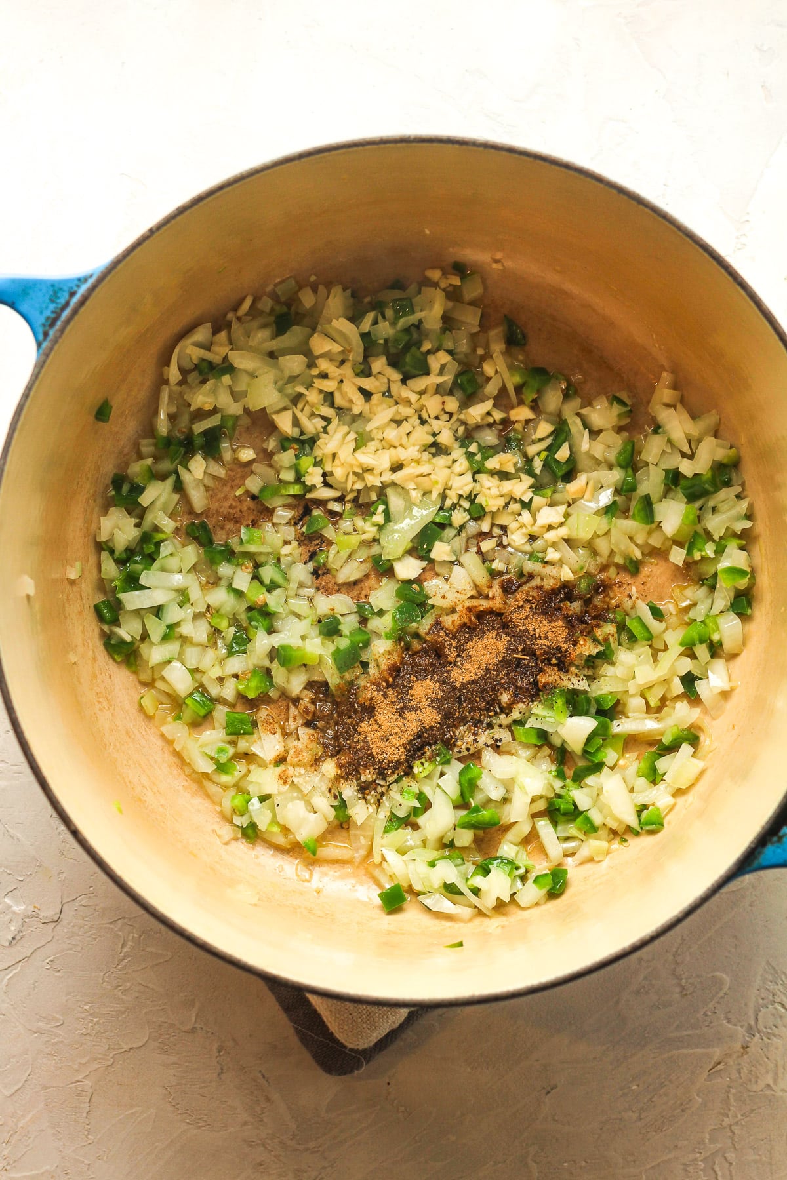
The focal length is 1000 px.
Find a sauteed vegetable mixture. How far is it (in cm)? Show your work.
Position in the image: (426, 588)
Opposite edges: (105, 404), (700, 772)
Size in pixels = sqrt((700 - 105)**2 + (772 - 404)**2) = 700 px
Real size ~ 23.4 cm
Distance from the camera = focal length * real size / size in pixels = 1000 * 23.4 / 700 = 33.4 cm
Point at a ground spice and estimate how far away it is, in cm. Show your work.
Position in the image: (463, 678)
Opposite edges: (330, 756), (609, 591)
Size in pixels = sqrt((609 - 330)**2 + (756 - 591)**2) = 324 px
Real size ~ 10.7 cm
Distance from the camera = focal length * real size / size in pixels = 1000 * 10.7 / 324 = 33.0 cm
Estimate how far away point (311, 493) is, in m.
0.34
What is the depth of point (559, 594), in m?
0.34
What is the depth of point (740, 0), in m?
0.34
